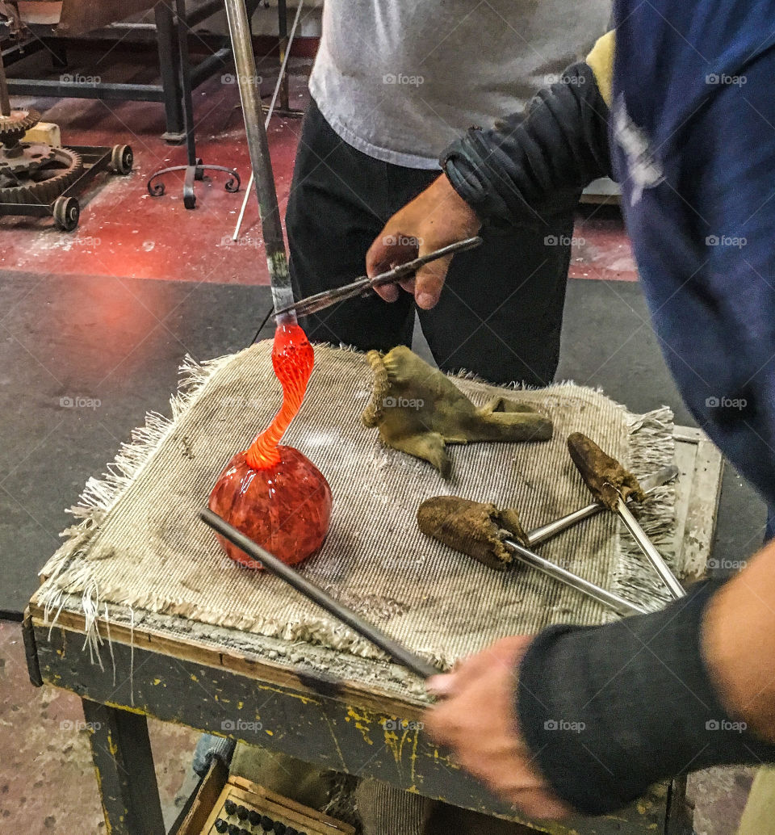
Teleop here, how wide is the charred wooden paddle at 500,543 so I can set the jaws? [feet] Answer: 0.2 feet.
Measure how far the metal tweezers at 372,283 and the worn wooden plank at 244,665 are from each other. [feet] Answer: 1.6 feet.
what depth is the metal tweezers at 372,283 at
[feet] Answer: 4.8 feet.
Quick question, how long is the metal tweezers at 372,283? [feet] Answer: 0.9 feet.
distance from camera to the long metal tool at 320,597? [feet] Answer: 4.1 feet.
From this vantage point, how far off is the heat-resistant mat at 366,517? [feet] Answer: 4.6 feet.
